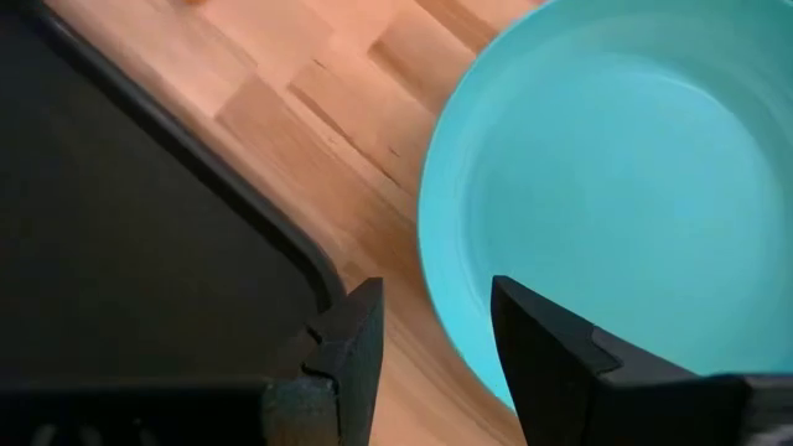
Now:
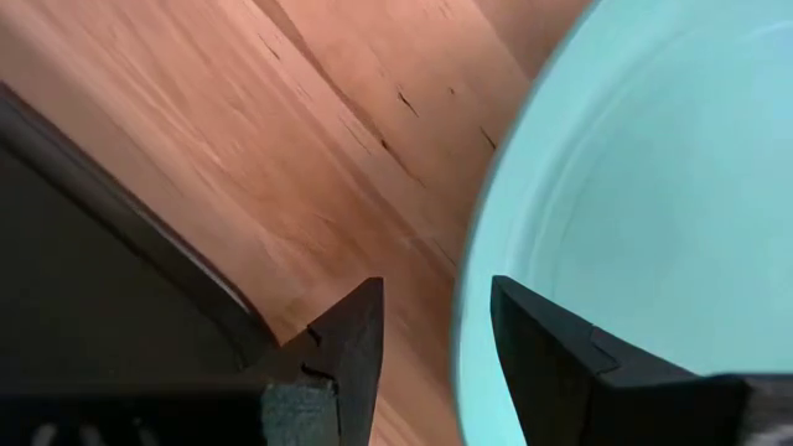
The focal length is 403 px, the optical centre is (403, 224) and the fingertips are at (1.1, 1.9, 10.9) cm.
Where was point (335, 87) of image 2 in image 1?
[356, 148]
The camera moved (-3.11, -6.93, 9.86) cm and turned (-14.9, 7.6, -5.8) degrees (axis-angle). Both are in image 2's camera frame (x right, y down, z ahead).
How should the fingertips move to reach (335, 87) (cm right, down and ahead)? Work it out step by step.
Same point in image 1: (356, 148)
Lens distortion: small
Without the rotation = (356, 148) rotated by (14.9, -7.6, 5.8) degrees = (308, 20)
Shift in y = 20 − 87 = -67 px
Pixels from centre = 20 − 224 = -204 px
Depth = (focal length × move down − pixels from centre × move ahead) / shift = (403 × (-6.93) − (-204) × 9.86) / (-67) = (-2792.79 − (-2011.44)) / (-67) = -781.35 / (-67) = 11.7 cm
Right of the camera = (x − centre x) × depth / focal length = (335 − 403) × 11.7 / 403 = -2.0 cm
Down from the camera = (y − centre y) × depth / focal length = (87 − 224) × 11.7 / 403 = -4.0 cm
From the fingertips = (right, down, depth) − fingertips = (-2.0, -4.0, 11.7) − (1.1, 1.9, 10.9) = (-3.1, -5.9, 0.8) cm
Between the fingers? no
